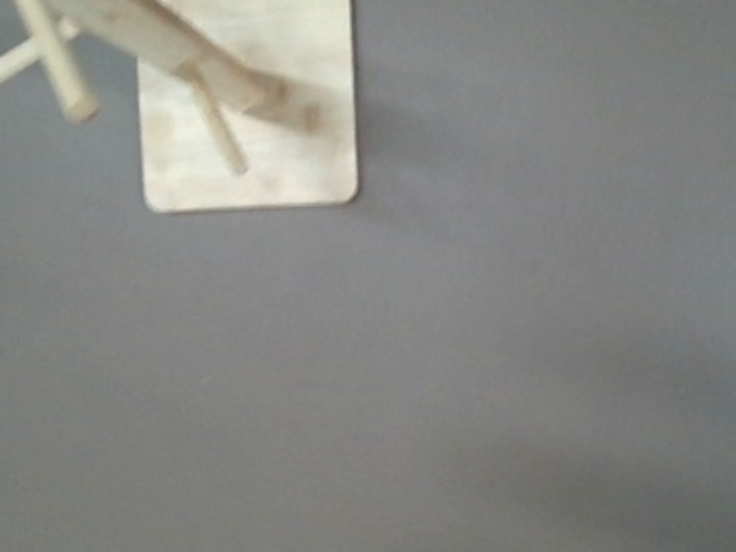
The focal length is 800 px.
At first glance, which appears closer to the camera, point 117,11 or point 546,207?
point 117,11

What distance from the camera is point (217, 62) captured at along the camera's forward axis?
0.489 m

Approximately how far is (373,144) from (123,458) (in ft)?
1.027

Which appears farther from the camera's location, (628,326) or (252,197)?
(252,197)

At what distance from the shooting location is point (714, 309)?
548mm

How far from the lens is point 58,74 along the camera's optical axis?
27.2cm

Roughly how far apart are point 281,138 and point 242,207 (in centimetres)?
5.9

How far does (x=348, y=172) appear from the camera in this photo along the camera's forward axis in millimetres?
582

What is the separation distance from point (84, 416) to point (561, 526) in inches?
14.90

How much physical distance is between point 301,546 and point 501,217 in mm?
292

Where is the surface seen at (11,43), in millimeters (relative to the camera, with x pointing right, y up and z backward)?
(-276, 179, -630)

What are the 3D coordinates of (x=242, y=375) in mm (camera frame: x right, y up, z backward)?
(-96, -76, -605)

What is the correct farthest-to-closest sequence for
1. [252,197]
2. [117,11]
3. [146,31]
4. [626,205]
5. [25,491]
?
[25,491]
[252,197]
[626,205]
[146,31]
[117,11]

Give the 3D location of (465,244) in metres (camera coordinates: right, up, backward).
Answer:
(0.071, 0.022, -0.576)

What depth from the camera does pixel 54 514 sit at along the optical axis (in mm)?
634

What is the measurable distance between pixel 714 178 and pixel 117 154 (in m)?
0.438

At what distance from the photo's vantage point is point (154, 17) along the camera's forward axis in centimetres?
39.5

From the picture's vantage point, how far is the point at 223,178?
596mm

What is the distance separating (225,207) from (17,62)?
0.232 metres

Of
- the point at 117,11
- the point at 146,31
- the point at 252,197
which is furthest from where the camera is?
the point at 252,197

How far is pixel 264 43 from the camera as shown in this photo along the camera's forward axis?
23.21 inches

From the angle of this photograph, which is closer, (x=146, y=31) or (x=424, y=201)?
(x=146, y=31)

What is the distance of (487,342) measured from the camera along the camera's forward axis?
1.886 ft
